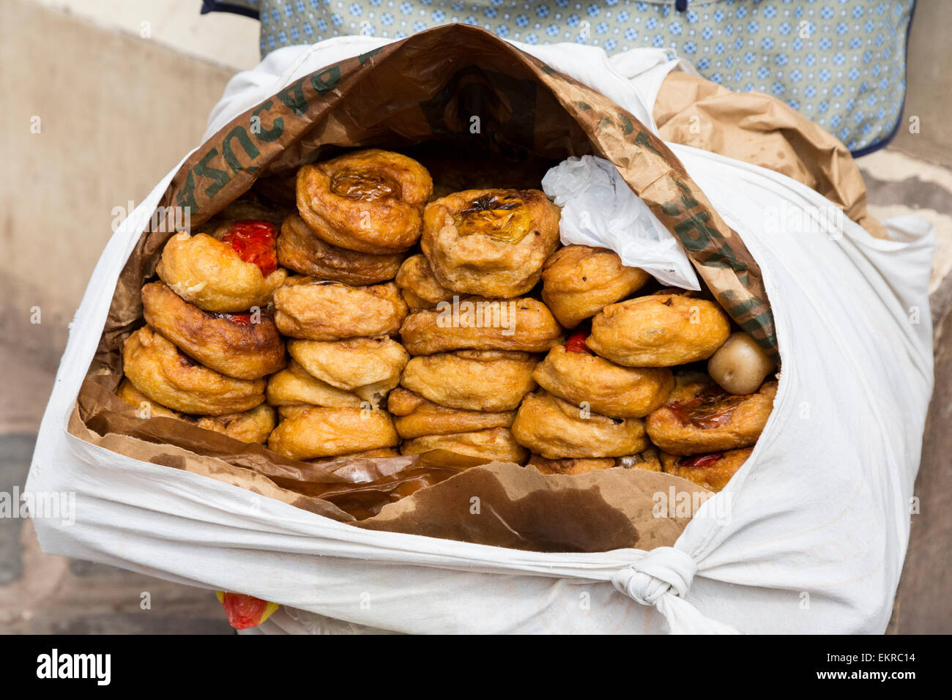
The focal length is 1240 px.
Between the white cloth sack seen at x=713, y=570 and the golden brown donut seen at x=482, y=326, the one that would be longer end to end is the white cloth sack.
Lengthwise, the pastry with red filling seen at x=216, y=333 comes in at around 93 millimetres.
